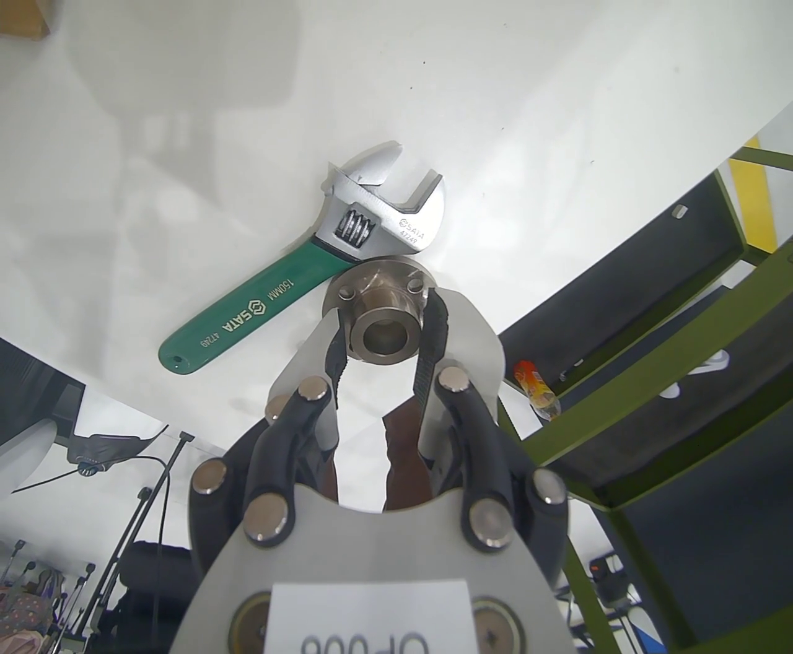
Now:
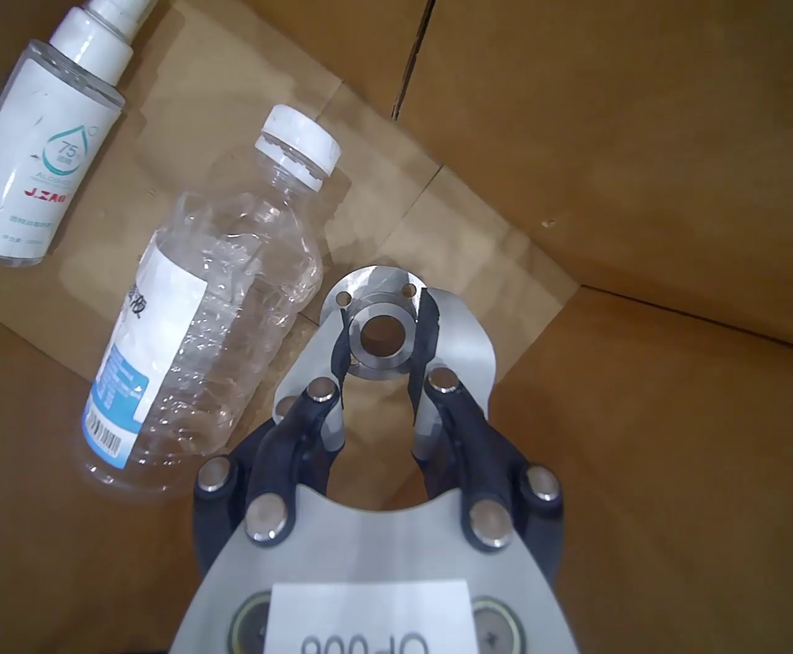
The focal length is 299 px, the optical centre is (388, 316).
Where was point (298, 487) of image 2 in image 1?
on the gripper
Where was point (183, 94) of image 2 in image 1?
out of view
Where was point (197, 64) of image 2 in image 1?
out of view
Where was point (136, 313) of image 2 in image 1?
out of view
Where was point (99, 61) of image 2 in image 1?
out of view
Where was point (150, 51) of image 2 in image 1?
out of view
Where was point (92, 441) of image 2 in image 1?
out of view
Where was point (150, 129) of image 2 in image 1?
out of view
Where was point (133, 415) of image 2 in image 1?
out of view
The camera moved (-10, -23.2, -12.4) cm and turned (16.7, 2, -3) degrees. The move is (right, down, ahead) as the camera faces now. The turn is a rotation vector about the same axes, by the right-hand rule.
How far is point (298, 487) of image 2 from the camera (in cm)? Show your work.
Same point in image 1: it moves with the camera, so can't triangulate
Estimated depth ≈ 6.4 cm
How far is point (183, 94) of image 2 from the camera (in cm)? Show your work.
Same point in image 1: out of view, so can't triangulate
Estimated depth ≈ 12.6 cm
